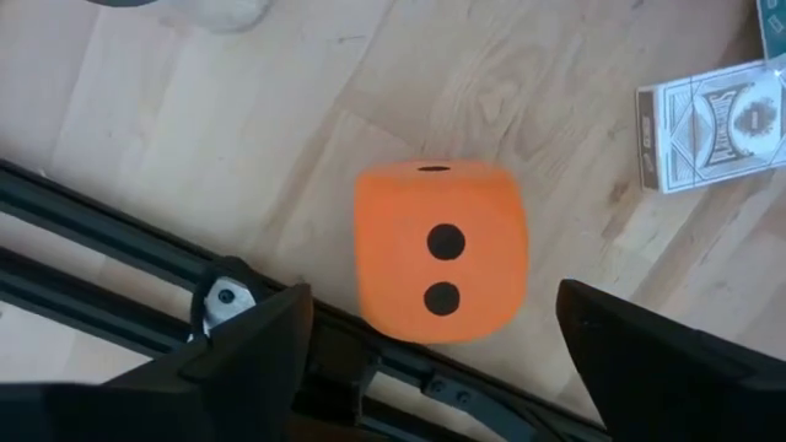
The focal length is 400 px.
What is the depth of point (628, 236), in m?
0.268
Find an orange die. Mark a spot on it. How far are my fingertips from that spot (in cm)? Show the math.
Where the fingertips would meet: pixel (433, 294), depth ≈ 11.0 cm
Orange die: pixel (440, 225), depth ≈ 17.5 cm
Forward = object depth - fingertip depth = 17.5 - 11.0 = 6.5 cm
Right of the fingertips ≈ 0.9 cm
Down from the fingertips ≈ -1.9 cm
Total distance = √(forward² + right² + down²) = √(6.5² + 0.9² + (-1.9)²) = 6.8 cm
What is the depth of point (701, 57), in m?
0.231
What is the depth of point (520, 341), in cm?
29.2
